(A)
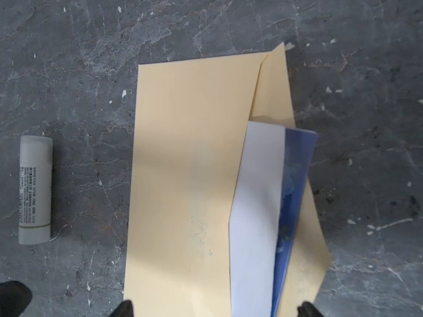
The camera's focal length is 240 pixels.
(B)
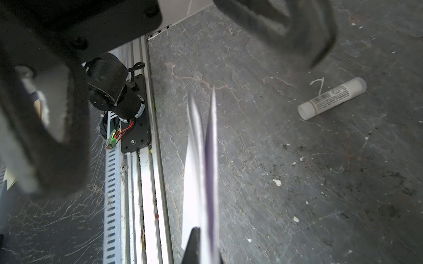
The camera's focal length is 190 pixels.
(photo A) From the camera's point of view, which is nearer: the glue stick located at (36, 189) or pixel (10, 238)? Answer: The glue stick located at (36, 189) is closest.
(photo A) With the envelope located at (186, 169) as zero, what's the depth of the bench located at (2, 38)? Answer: Around 10.8 cm, I think.
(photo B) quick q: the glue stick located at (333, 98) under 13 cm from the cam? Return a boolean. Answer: false
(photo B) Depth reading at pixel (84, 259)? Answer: About 33.0 cm from the camera.
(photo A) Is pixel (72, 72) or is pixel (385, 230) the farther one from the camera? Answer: Pixel (72, 72) is farther.
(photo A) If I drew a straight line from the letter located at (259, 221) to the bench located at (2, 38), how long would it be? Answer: That's roughly 35.0 cm.
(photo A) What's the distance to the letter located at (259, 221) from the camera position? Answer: 15.2 cm or so.
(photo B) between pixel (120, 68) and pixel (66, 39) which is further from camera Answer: It's pixel (120, 68).
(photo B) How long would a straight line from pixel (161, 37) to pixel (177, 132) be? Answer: 30.6 cm or so.
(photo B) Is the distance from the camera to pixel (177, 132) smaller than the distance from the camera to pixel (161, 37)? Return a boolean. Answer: true
